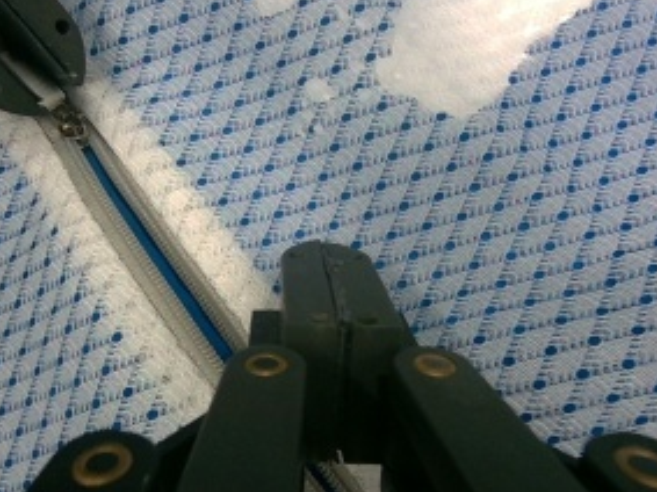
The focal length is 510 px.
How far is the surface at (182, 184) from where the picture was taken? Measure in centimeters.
The surface at (182, 184) sits about 13 cm away.
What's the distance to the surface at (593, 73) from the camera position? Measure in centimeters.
About 13 cm.
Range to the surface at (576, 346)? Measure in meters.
0.12 m.
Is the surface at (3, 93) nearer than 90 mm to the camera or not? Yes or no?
No
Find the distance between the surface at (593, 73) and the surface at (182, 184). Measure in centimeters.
Approximately 11 cm.
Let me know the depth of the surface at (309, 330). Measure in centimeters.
Roughly 7 cm.
